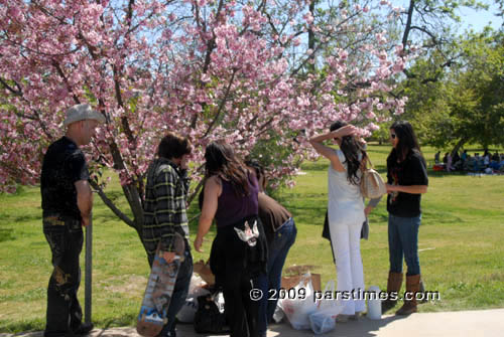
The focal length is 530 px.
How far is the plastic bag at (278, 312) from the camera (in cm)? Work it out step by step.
Edges: (281, 306), (275, 323)
True size ≈ 16.3 cm
Size in the image = √((281 − 275)² + (323 − 306)²) = 18 px
Distance from the camera = focal length × true size / size in the image = 530 × 16.3 / 18 = 479.9 cm
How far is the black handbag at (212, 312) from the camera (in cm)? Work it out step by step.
Edges: (217, 291), (217, 334)
True size ≈ 37.9 cm
Size in the image = 334 − 291 = 43 px
Distance from the camera = focal length × true size / size in the image = 530 × 37.9 / 43 = 467.1 cm
